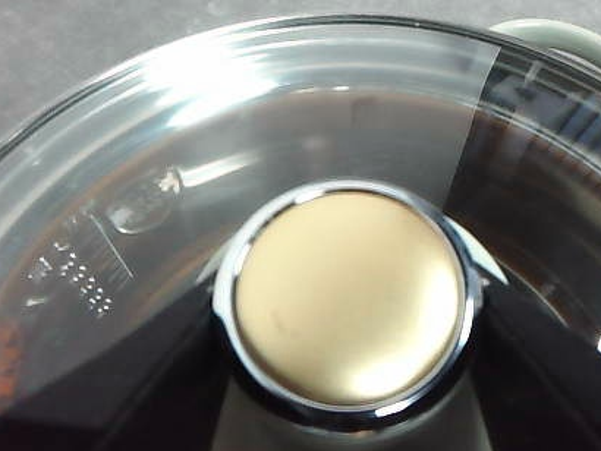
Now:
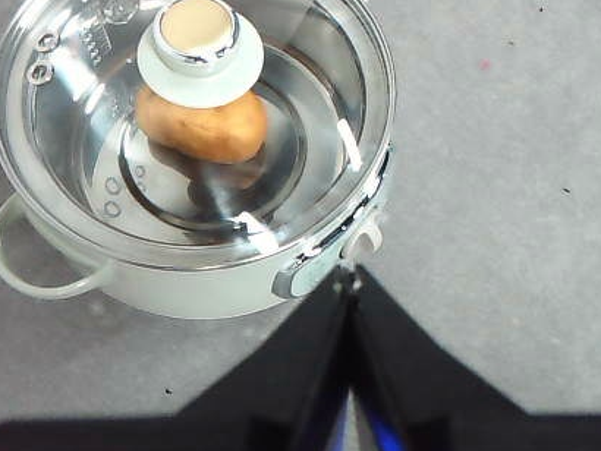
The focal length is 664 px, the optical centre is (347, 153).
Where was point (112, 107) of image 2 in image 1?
hidden
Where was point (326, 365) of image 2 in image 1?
on the gripper
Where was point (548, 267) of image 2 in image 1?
out of view
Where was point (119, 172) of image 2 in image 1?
out of view
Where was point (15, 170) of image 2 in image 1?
out of view
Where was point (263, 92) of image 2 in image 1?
hidden
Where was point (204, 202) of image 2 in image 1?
out of view
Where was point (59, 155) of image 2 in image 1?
out of view
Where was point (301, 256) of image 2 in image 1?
out of view
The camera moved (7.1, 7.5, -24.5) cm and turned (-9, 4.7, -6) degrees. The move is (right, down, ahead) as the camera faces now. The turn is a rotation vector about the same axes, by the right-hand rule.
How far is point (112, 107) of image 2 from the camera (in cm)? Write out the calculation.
Match in image 1: hidden, so can't triangulate
Depth by eye: about 47.0 cm
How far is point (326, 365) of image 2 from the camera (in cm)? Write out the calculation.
Match in image 1: it moves with the camera, so can't triangulate
Depth by eye: about 9.7 cm
